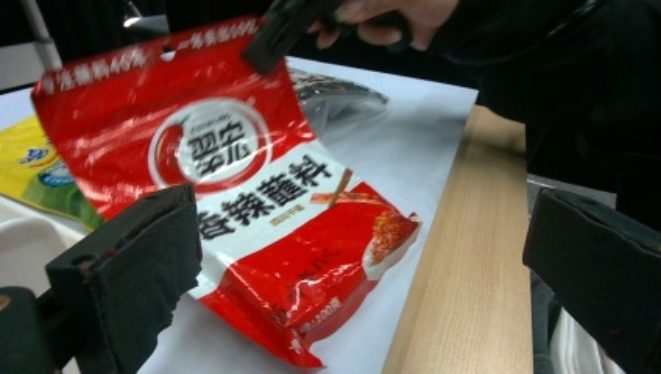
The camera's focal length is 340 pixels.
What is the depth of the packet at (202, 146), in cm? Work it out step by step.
Physical size ≈ 20.5 cm
Opposite edges: (123, 50), (345, 321)
Size in the image = √((345 − 123)² + (321 − 50)²) = 350 px
Depth = focal length × physical size / size in the image = 340 × 20.5 / 350 = 19.9 cm
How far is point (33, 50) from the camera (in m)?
1.415
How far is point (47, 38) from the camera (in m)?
1.405
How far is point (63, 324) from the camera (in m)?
0.053
